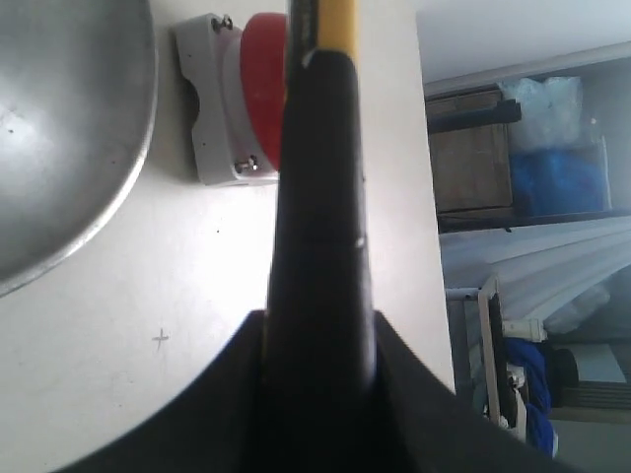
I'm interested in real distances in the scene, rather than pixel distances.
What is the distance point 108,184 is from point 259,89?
85 mm

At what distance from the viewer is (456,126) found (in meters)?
2.241

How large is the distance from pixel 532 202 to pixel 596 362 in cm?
119.1

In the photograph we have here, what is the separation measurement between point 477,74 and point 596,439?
2.670 metres

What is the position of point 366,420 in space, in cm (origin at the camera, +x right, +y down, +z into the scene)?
(0.8, 3.0, 7.2)

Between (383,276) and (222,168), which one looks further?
(383,276)

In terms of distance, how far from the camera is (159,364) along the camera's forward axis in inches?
8.60

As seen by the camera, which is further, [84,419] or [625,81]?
[625,81]

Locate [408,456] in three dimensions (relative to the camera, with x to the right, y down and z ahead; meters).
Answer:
(0.012, 0.030, 0.061)

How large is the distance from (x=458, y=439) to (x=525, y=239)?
7.102ft

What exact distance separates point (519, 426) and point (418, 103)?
1239mm

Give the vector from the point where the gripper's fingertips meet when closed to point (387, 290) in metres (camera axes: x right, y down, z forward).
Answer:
(0.084, 0.056, 0.440)

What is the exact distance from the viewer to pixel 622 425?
2901mm

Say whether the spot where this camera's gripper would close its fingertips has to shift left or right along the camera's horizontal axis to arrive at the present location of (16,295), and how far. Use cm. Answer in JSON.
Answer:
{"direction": "left", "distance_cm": 10.0}

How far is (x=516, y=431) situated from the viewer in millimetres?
1548

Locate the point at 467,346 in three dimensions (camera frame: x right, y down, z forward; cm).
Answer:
(56.4, 48.3, 178.7)

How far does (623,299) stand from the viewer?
3.467 m

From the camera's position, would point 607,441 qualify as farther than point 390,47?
Yes

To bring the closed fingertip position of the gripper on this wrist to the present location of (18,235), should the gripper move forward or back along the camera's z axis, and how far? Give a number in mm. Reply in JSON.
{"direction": "forward", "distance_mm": 35}

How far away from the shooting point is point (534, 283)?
2034 millimetres

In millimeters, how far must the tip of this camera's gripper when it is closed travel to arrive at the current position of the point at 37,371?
109

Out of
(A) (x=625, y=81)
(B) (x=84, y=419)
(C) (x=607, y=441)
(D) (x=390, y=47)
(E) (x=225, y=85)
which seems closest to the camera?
(B) (x=84, y=419)

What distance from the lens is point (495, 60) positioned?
1242 millimetres

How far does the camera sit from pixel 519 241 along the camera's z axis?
2059mm

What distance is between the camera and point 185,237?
0.797ft

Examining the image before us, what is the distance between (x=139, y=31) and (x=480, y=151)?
3768 millimetres

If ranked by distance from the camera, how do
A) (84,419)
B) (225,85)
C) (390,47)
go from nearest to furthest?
(84,419)
(225,85)
(390,47)
